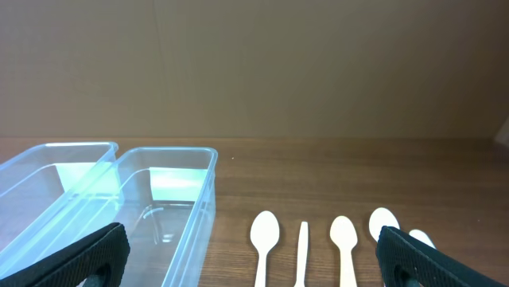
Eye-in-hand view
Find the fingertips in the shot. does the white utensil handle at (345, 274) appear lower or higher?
lower
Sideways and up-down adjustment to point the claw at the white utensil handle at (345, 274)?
10.5 cm to the right, 18.5 cm down
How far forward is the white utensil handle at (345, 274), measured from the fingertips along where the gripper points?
13.1 cm
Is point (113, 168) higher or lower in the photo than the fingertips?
higher
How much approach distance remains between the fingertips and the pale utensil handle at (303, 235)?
19.1 cm
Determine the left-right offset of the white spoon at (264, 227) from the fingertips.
1.5 cm to the right
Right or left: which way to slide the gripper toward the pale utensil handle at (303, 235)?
right
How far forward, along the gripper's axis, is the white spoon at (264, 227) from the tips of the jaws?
19.4 cm
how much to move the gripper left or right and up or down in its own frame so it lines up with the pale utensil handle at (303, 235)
6.7 cm to the right, 18.5 cm down
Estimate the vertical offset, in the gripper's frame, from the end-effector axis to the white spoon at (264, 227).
17.4 cm down
